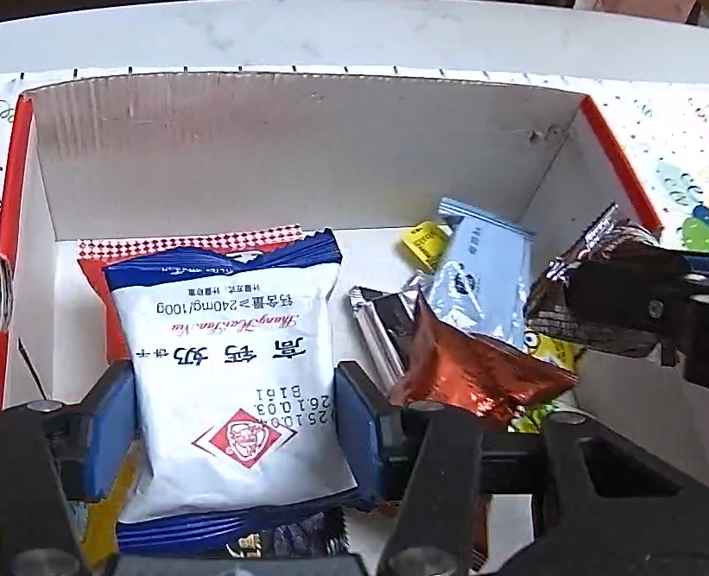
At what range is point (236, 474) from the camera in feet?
0.460

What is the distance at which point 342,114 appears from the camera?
29.6 cm

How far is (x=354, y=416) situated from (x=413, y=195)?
9.34 inches

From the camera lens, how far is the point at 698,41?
0.618 meters

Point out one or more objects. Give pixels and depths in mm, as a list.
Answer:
- red-and-white cardboard box (302, 128): 298 mm
- shiny red-brown packet (475, 370): 253 mm
- white-and-blue milk candy packet (232, 362): 149 mm

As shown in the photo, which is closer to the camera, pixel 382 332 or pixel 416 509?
pixel 416 509

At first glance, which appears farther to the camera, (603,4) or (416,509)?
(603,4)

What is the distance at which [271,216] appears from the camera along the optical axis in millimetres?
344

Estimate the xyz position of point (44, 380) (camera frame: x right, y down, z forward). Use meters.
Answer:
(-0.134, 0.043, 0.259)

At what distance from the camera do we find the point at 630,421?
0.297 metres

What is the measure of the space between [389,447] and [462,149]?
0.249 meters

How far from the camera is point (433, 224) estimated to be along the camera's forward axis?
37.1cm

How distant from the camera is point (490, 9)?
544 millimetres

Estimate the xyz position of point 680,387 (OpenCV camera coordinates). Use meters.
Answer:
(0.147, 0.047, 0.262)

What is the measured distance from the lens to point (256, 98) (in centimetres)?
27.8

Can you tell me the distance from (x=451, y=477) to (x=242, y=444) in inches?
2.71

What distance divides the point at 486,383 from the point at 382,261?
128mm

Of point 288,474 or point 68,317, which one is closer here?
point 288,474
